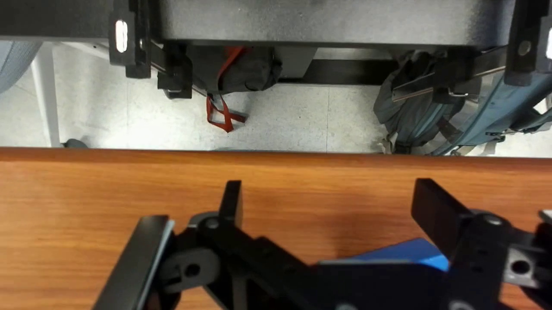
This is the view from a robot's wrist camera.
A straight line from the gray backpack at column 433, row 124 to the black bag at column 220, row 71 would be 495 millimetres long.
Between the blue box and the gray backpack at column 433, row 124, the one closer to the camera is the blue box.
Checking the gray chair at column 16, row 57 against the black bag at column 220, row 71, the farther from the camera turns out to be the black bag.
